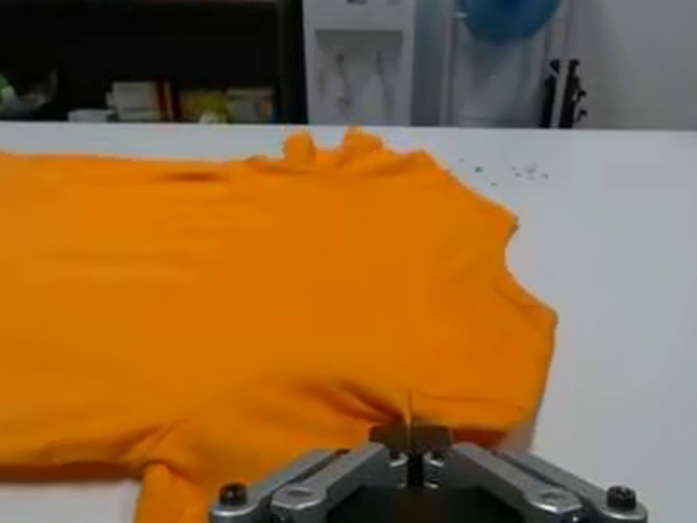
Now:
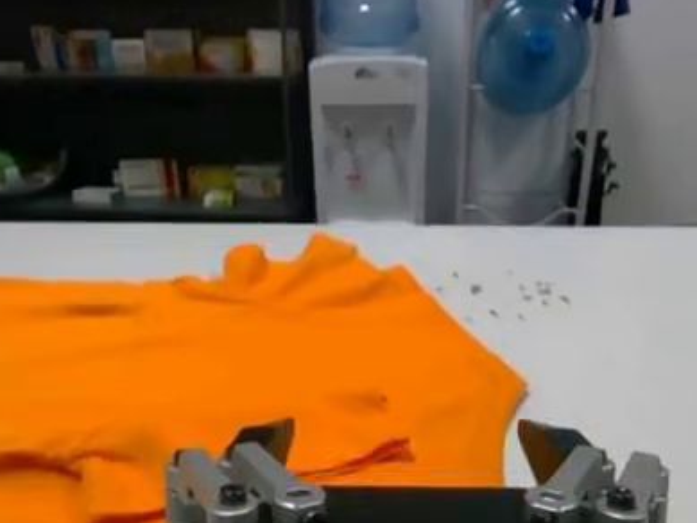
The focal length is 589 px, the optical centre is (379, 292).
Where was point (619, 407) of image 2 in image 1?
[583, 233]
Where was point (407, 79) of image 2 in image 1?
[396, 6]
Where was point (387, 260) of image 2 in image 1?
[408, 148]
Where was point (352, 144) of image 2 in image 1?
[343, 68]
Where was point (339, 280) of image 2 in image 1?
[375, 160]
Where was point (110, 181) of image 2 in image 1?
[103, 104]
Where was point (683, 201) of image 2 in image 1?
[646, 129]
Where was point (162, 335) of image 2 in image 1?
[251, 194]
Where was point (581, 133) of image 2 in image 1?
[555, 61]
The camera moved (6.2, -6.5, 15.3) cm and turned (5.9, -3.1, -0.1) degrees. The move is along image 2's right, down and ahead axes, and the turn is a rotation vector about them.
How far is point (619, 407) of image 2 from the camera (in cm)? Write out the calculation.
Match in image 1: (583, 233)
Lens distortion: small
Without the rotation = (583, 233) rotated by (-5.9, 3.1, 0.1) degrees = (618, 294)
Disparity in y = 294 − 407 = -113 px
Pixels from centre = 294 − 292 = 2 px
Depth = (focal length × move down − pixels from centre × move ahead) ÷ disparity = (589 × (-6.5) − 2 × 15.3) ÷ (-113) = (-3828.5 − 30.6) ÷ (-113) = -3859.1 ÷ (-113) = 34.2 cm
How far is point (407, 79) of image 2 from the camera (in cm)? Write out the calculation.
Match in image 1: (396, 6)
Lens distortion: small
Without the rotation = (396, 6) rotated by (-5.9, 3.1, 0.1) degrees = (427, 77)
Disparity in x = 427 − 407 = 20 px
Pixels from centre = 427 − 379 = 48 px
Depth = (focal length × move right − pixels from centre × move ahead) ÷ disparity = (589 × 6.2 − 48 × 15.3) ÷ 20 = (3651.8 − 734.4) ÷ 20 = 2917.4 ÷ 20 = 145.9 cm
